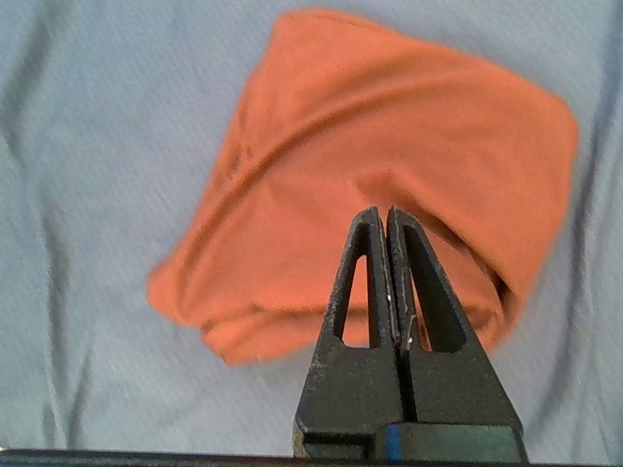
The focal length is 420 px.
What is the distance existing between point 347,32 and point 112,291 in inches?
11.55

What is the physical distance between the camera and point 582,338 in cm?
27.2

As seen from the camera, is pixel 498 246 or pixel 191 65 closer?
pixel 498 246

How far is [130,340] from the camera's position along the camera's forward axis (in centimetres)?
36.2

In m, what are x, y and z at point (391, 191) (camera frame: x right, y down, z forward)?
(0.055, -0.029, 0.282)

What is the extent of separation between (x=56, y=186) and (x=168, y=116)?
12.2 centimetres

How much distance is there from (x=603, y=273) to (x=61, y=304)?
44.2cm

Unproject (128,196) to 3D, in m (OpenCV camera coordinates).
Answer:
(-0.165, -0.033, 0.391)

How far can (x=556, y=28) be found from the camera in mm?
335

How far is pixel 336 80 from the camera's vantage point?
315 millimetres

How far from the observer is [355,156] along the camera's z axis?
0.30 meters

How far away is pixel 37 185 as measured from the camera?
0.41 m

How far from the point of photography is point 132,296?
0.37 metres

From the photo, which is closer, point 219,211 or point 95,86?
point 219,211

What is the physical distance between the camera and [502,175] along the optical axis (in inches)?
11.30

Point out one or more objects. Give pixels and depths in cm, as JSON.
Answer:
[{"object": "garment", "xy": [385, 162], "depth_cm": 29.0}]
